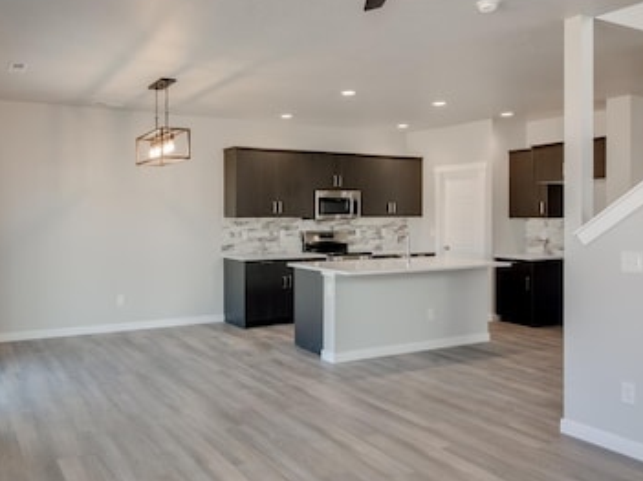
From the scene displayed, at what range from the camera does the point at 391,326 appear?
19.6 ft

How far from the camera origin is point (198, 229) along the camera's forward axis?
288 inches

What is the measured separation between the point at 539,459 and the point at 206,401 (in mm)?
2235

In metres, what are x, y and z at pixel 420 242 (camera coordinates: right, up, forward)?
(1.48, -0.02, 9.24)

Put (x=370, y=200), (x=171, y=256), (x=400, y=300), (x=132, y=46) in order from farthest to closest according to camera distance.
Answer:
(x=370, y=200) → (x=171, y=256) → (x=400, y=300) → (x=132, y=46)

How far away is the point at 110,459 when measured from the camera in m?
3.27

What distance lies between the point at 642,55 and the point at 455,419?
3.14 metres

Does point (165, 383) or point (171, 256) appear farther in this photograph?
point (171, 256)

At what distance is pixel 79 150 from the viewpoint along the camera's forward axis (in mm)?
6430

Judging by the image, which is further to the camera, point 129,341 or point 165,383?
point 129,341

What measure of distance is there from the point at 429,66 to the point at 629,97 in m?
2.19

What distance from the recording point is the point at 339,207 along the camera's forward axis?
8184 mm

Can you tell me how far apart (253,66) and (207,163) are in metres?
2.67

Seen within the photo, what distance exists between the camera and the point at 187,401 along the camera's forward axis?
4323mm

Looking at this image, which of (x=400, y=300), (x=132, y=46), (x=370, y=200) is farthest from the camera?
(x=370, y=200)

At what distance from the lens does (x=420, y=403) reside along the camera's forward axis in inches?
177

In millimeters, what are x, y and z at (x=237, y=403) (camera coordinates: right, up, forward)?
(-636, -1202, 4321)

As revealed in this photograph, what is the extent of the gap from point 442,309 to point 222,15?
397 cm

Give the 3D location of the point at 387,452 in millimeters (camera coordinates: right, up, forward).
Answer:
(369, -1242, 3548)

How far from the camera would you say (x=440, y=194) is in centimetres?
902

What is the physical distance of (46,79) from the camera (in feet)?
16.6

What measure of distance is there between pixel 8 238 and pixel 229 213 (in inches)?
104

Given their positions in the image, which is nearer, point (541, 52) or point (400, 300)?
point (541, 52)
